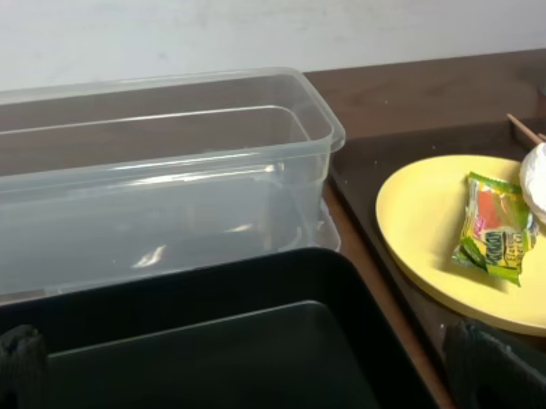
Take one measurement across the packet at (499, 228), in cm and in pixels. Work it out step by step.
Real size ≈ 5.2 cm
Opposite edges: (464, 219), (536, 239)
Apparent size = √((536 - 464)² + (239 - 219)²) = 75 px
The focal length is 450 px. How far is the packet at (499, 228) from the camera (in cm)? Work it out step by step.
Depth = focal length · real size / apparent size = 450 · 5.2 / 75 = 31.2 cm
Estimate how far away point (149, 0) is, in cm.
52.3
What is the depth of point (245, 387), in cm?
24.6
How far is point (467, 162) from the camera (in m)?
0.389
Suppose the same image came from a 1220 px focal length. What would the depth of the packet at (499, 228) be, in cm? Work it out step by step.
Depth = focal length · real size / apparent size = 1220 · 5.2 / 75 = 84.6 cm
